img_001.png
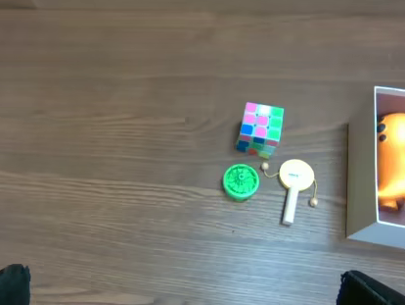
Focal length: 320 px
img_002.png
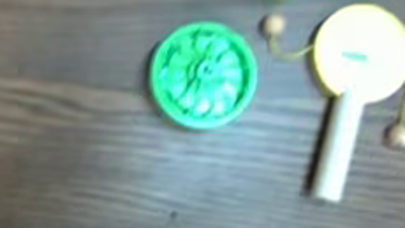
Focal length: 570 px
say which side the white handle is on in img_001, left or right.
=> right
